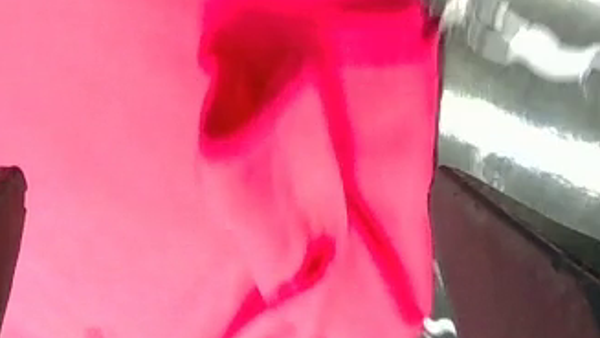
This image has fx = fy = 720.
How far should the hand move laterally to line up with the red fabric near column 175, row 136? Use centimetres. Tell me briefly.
Roughly 1.9 centimetres left.
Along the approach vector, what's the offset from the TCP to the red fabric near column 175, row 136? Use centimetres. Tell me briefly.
Estimated 7.4 centimetres.
